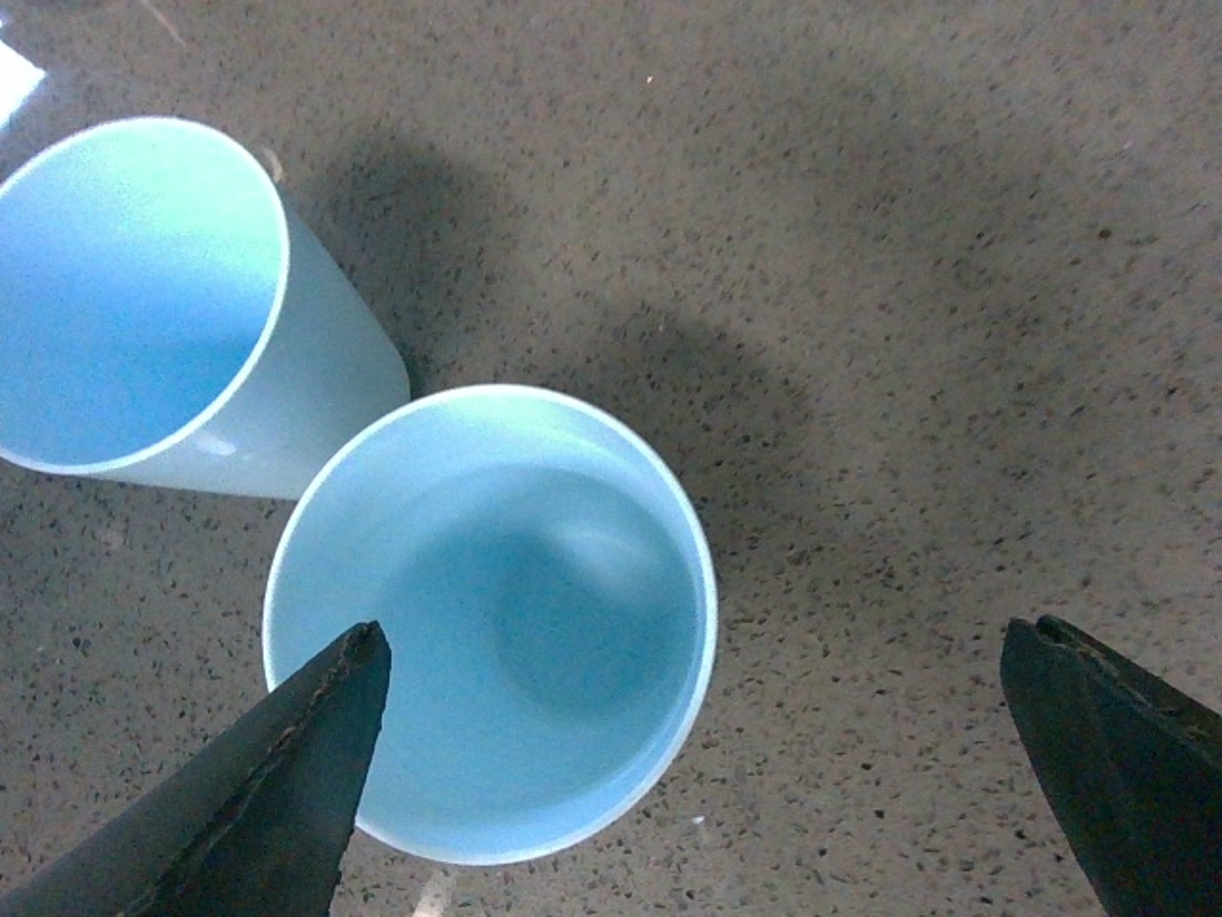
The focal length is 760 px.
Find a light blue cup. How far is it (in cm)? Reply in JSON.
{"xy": [524, 549], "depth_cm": 20.8}
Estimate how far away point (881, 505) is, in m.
0.20
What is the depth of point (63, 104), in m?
0.28
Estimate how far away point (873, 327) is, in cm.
21.3
